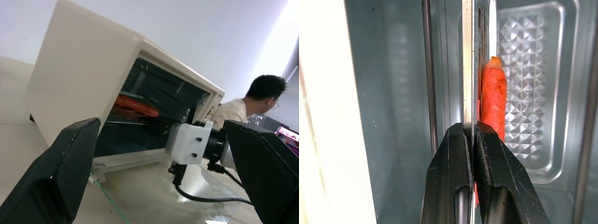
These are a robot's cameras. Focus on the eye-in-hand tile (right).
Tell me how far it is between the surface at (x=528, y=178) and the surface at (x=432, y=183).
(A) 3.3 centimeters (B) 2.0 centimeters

A

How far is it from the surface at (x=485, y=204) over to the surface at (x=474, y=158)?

1.8 centimeters.

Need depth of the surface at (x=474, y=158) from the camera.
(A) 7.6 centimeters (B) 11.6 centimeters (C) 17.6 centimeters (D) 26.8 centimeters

A

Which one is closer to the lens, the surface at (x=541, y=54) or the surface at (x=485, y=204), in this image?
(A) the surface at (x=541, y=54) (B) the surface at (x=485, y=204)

B

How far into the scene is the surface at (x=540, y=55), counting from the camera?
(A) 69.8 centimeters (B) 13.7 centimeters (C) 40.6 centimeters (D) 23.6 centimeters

D

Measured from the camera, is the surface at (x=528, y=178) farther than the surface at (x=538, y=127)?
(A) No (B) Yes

A

